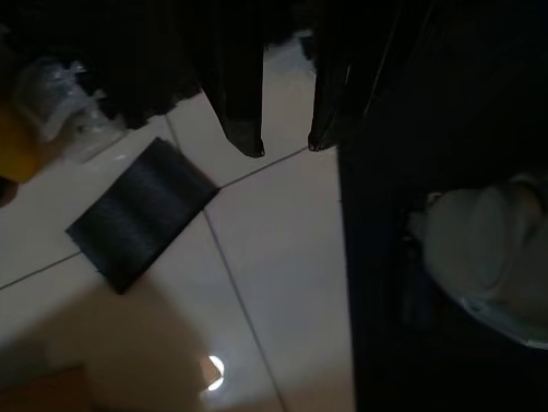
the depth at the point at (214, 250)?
approx. 71.3 centimeters
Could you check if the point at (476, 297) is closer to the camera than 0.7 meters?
yes
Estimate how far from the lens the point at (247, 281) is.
approx. 71.7 centimeters
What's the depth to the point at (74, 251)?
approx. 72.3 centimeters
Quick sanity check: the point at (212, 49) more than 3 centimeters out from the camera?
yes
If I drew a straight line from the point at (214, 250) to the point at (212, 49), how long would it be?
approx. 65.6 centimeters
